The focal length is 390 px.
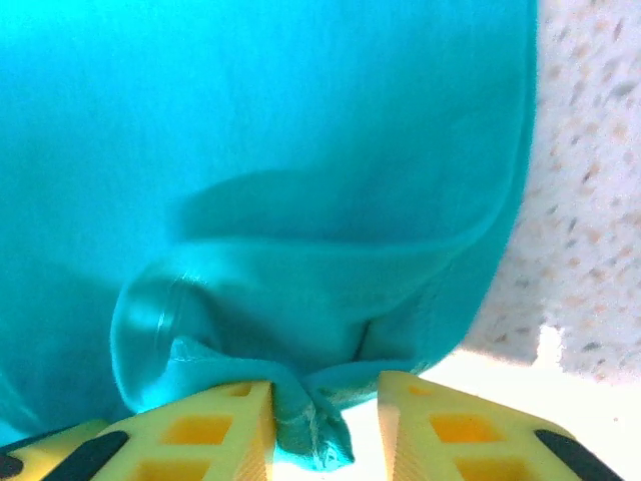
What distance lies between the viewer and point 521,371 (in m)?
0.100

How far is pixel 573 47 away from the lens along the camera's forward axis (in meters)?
0.081

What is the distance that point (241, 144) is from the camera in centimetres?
10.6

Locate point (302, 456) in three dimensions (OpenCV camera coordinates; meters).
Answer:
(-0.005, 0.052, 0.096)

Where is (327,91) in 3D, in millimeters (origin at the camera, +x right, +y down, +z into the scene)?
(1, -37, 96)

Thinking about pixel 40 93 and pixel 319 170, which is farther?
pixel 40 93

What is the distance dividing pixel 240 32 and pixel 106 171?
6.1cm

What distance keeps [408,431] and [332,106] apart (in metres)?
0.073

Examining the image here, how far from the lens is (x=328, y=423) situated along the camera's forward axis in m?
0.098

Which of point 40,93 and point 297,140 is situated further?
point 40,93

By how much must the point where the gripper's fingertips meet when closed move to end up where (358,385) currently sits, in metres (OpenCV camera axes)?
(0.008, 0.001, 0.006)

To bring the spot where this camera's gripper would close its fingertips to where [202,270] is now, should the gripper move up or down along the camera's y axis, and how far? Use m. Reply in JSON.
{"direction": "up", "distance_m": 0.028}

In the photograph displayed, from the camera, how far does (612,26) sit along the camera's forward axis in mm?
78

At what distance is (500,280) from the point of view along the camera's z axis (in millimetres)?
96

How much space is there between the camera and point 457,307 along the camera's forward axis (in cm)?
10.0

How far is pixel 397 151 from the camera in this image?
96 mm

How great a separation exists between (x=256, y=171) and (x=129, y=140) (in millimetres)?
43

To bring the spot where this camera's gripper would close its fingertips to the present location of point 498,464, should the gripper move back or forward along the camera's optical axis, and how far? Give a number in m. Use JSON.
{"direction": "back", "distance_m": 0.034}

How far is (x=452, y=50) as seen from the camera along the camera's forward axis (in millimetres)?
86

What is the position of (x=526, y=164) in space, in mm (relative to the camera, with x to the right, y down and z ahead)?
(46, -18, 88)

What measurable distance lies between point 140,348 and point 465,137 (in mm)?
101

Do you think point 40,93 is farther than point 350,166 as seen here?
Yes

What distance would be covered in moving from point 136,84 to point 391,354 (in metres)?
0.104

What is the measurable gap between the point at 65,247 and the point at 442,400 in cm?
12.9

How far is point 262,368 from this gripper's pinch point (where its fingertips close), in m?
0.017
